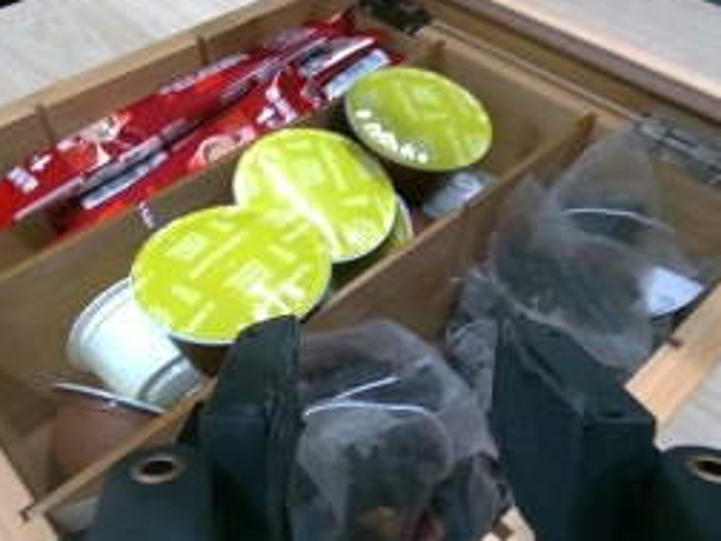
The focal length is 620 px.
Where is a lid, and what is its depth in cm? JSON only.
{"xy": [230, 270], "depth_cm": 16.2}
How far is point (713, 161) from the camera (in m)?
0.20
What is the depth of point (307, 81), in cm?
22.7
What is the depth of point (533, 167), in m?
0.20
